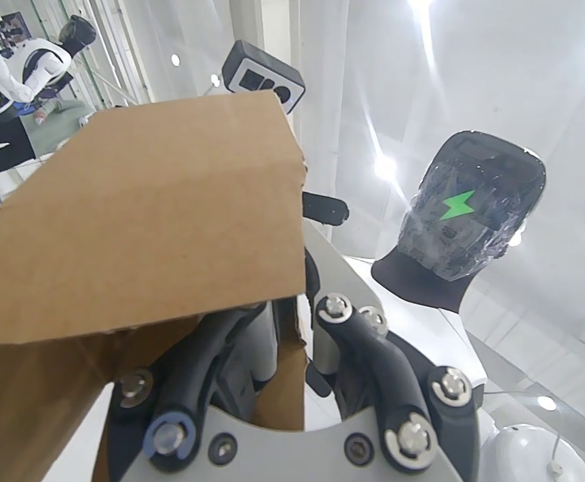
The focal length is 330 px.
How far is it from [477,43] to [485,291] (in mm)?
3568

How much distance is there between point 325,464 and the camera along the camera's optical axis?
5.9cm

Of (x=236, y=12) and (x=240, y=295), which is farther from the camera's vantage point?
(x=236, y=12)

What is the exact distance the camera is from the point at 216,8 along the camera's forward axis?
16.496 feet

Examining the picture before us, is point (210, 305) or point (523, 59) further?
point (523, 59)

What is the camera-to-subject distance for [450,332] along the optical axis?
0.41 meters

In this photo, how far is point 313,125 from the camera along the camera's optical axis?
230.67 inches

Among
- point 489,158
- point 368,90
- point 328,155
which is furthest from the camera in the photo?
point 328,155

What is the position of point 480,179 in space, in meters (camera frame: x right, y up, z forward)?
(0.259, 0.085, 0.438)

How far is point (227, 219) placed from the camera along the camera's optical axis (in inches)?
3.34

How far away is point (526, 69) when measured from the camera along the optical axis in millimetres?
3302

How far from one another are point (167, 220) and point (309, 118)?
6.17 metres

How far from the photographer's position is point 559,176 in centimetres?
359.9

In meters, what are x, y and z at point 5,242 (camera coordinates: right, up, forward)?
(-0.075, -0.001, 0.082)

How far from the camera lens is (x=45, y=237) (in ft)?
0.27

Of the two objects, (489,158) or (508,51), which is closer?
(489,158)

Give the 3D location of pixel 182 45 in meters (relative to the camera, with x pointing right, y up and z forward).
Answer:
(-2.085, 3.718, 5.834)

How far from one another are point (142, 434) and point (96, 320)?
25 millimetres

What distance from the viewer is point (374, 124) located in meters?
5.13

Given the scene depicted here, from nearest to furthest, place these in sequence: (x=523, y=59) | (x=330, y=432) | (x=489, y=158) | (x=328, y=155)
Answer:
(x=330, y=432), (x=489, y=158), (x=523, y=59), (x=328, y=155)

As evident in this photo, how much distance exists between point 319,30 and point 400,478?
5.67 meters

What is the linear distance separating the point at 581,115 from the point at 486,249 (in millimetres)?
4065

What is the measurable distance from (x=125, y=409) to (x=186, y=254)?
0.116 feet
